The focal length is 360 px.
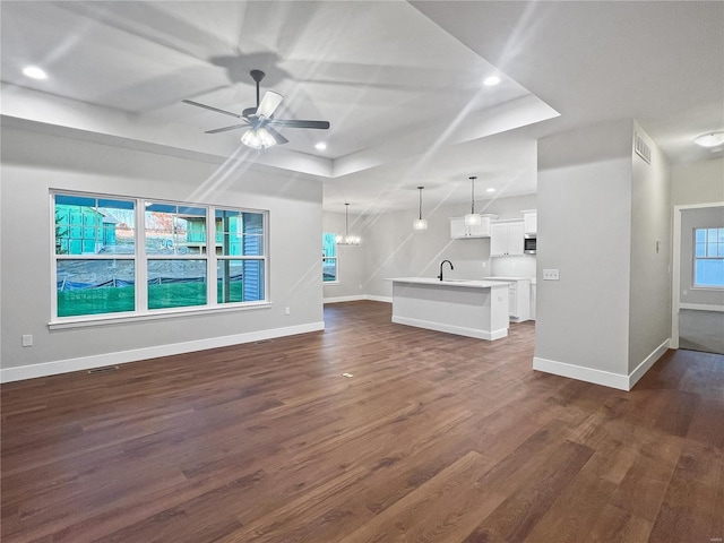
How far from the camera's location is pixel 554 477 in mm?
2139

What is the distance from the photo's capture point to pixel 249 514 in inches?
72.2

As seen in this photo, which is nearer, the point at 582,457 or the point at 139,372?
the point at 582,457

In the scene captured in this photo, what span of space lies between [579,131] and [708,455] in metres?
3.03

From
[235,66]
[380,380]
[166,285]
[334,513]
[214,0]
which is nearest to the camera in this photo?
[334,513]

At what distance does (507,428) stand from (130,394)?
3423 mm

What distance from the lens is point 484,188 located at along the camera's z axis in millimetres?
7148

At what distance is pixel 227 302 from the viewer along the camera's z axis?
18.2ft

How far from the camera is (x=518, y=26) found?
2070 millimetres

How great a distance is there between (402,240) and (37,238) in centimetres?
833

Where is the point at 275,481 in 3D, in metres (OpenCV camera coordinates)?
(-0.51, 1.24, 2.11)

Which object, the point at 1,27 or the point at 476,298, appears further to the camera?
the point at 476,298

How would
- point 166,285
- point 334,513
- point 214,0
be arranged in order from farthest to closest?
1. point 166,285
2. point 214,0
3. point 334,513

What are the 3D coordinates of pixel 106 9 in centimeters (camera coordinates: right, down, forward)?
(-172, -177, 242)

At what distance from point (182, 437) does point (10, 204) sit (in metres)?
3.25

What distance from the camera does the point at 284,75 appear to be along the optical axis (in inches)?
127

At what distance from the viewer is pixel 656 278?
4484 millimetres

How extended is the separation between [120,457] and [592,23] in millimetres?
3970

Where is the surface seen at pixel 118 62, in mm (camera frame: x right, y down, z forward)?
(-2091, -1790, 3072)

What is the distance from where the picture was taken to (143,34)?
2676 millimetres

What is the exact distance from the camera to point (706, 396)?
3.40 meters

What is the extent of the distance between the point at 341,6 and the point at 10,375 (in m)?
4.75
